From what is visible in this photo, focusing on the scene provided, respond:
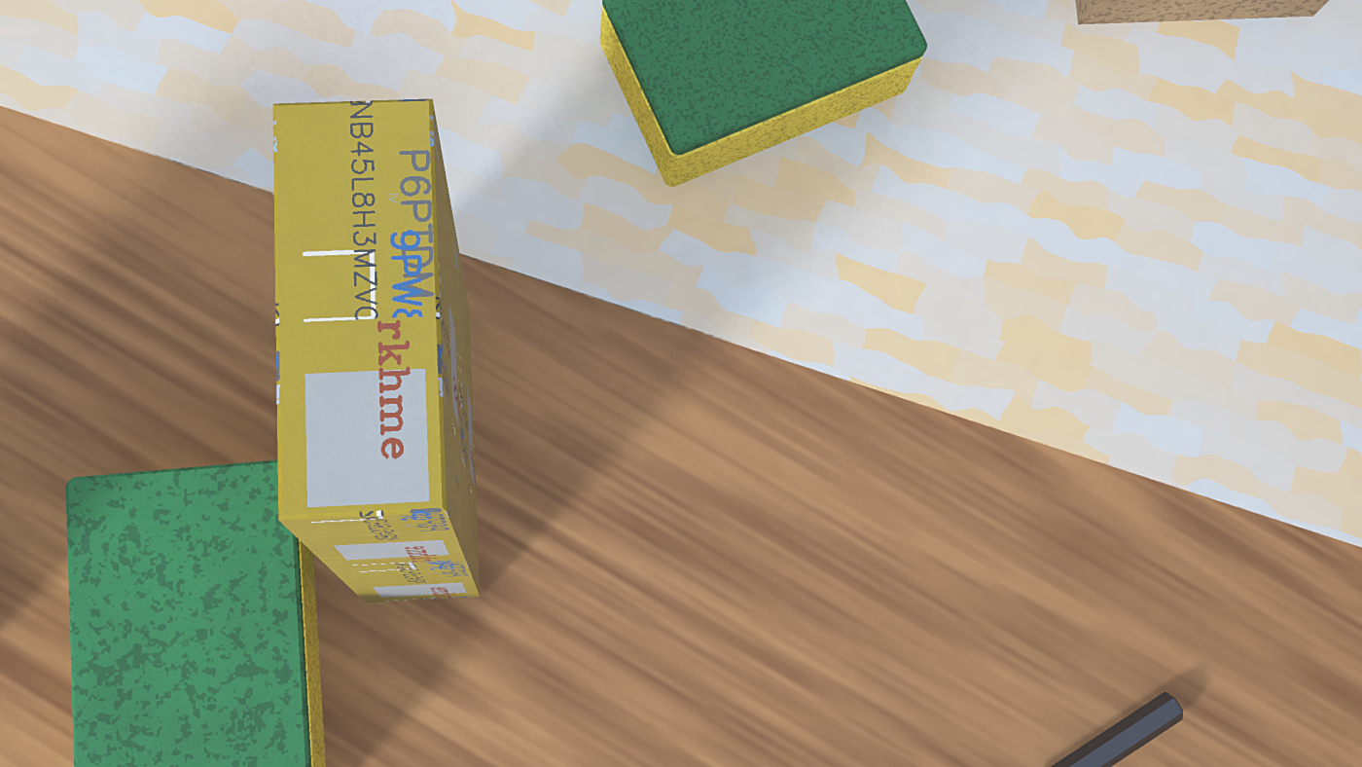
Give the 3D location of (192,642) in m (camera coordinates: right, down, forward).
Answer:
(-0.136, 0.072, 0.501)

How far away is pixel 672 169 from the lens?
561 millimetres

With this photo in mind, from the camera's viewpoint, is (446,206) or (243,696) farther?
(243,696)

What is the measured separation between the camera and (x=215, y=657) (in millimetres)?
501

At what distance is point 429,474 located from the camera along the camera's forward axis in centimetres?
37.4

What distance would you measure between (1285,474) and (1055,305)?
90 millimetres

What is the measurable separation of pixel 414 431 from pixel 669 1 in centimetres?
22.3

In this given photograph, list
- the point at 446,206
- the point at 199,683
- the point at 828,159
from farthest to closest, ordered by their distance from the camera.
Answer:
the point at 828,159 → the point at 199,683 → the point at 446,206

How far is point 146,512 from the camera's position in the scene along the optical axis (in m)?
0.508

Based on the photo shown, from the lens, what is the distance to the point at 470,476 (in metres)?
0.513

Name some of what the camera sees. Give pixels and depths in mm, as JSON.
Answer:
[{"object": "box", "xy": [373, 350], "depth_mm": 379}]

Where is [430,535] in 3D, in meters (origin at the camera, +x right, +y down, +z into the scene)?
(-0.057, 0.034, 0.408)

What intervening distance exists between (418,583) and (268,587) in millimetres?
43

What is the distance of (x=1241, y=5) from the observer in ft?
1.945

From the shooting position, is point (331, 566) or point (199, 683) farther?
point (199, 683)

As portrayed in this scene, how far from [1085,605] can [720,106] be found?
0.626 ft

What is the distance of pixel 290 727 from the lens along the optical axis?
49.8cm

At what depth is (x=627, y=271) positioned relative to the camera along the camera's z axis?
0.571 meters
